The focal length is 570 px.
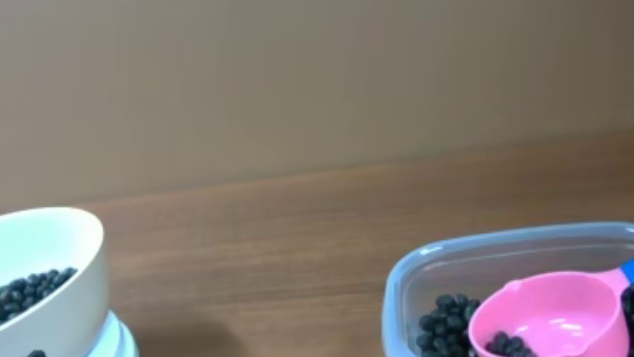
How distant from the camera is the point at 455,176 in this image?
56.7 centimetres

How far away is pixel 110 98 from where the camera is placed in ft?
2.077

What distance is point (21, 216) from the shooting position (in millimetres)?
417

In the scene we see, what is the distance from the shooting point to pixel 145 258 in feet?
1.748

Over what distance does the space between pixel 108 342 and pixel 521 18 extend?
46.8 cm

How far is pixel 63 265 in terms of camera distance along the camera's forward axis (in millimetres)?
413

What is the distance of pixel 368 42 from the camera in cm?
58.0

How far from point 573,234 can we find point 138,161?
0.498 meters

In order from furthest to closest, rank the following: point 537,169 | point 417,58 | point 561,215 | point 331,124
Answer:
point 331,124
point 417,58
point 537,169
point 561,215

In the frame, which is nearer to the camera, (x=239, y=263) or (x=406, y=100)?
(x=239, y=263)

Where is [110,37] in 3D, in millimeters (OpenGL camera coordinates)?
(-219, 150, -604)

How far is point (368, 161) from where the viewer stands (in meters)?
0.635

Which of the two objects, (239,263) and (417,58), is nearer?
(239,263)

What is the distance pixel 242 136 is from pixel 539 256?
0.390 metres

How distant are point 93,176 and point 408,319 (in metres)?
0.494

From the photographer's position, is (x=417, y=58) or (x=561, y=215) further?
(x=417, y=58)

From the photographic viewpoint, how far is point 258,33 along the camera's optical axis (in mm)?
588

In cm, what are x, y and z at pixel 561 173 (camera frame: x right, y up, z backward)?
(23.2, 0.5, -52.9)

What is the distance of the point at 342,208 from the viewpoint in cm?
55.0

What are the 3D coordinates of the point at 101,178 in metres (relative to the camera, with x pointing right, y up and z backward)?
(-0.256, 0.000, -0.677)

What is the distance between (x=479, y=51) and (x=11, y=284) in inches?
18.35

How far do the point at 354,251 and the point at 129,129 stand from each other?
1.050 feet

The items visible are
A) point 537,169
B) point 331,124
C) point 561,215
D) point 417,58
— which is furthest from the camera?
point 331,124
